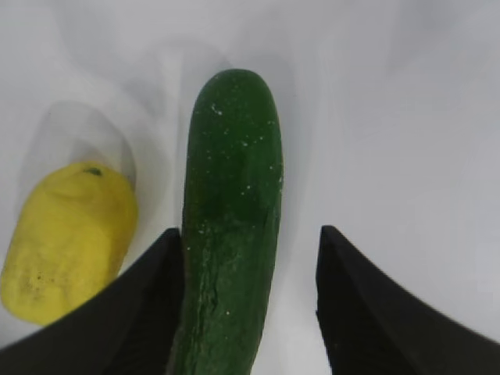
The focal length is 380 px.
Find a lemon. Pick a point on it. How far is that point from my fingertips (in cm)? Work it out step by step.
Where the fingertips would meet: at (248, 253), depth ≈ 12.1 cm
Lemon: at (75, 228), depth ≈ 14.5 cm
Forward = object depth - fingertip depth = 14.5 - 12.1 = 2.4 cm
Right of the fingertips ≈ -6.5 cm
Down from the fingertips ≈ -0.5 cm
Distance = √(forward² + right² + down²) = √(2.4² + (-6.5)² + (-0.5)²) = 6.9 cm
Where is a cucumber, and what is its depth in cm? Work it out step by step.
Location: (231, 212)
Edges: (183, 220), (278, 228)
Size in the image = √((278 - 183)² + (228 - 220)²) = 95 px
Real size ≈ 3.9 cm
Distance = focal length · real size / size in the image = 380 · 3.9 / 95 = 15.6 cm
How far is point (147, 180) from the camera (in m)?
0.185
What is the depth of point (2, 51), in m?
0.169
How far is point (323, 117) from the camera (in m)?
0.184
